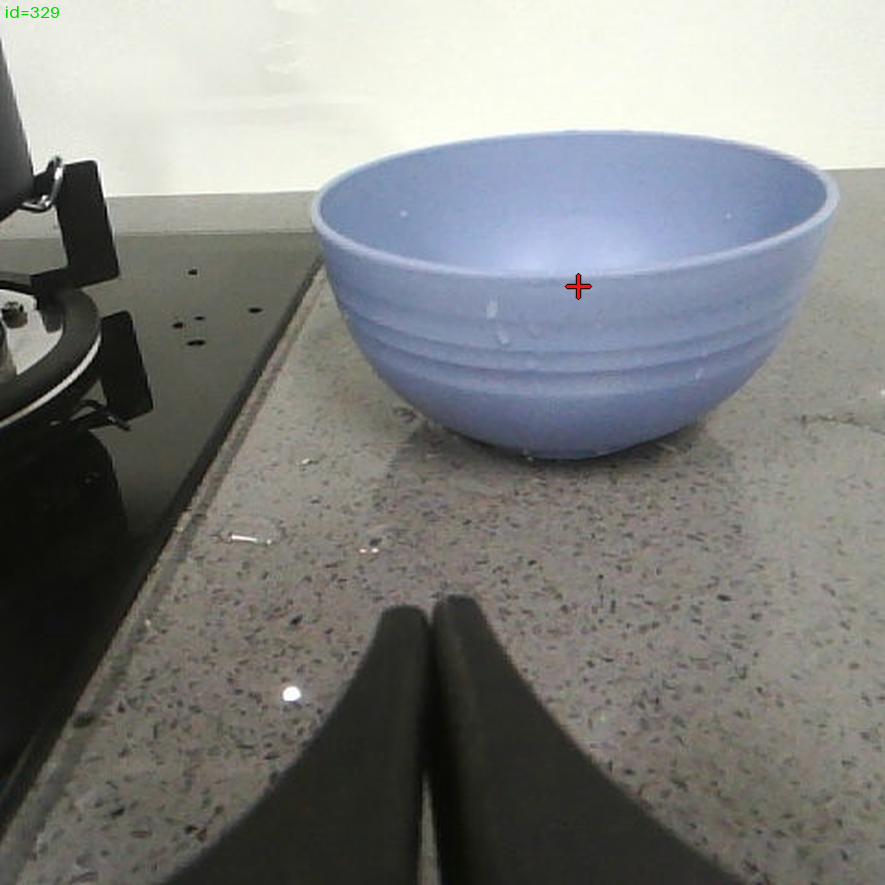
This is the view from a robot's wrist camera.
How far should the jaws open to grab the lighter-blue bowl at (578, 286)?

Approx. 0.120 meters

